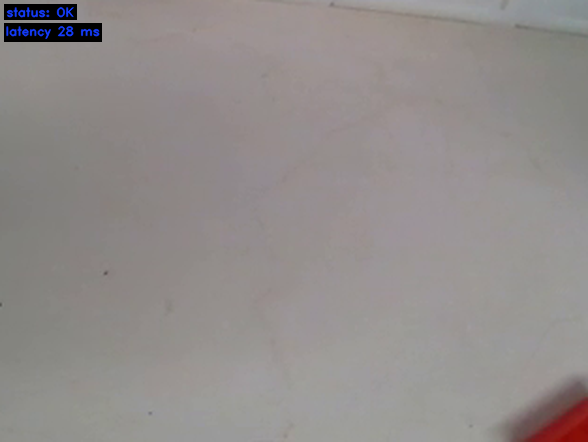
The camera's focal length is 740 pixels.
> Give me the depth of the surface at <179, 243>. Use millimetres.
328 mm
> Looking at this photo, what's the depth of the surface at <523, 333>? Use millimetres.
388 mm
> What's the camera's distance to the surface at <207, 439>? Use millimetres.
308 mm
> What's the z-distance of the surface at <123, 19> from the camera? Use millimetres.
350 mm
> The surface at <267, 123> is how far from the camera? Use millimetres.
365 mm
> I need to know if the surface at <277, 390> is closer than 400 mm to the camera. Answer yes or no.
yes
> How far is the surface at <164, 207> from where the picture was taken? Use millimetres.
330 mm
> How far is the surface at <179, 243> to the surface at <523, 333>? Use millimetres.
183 mm
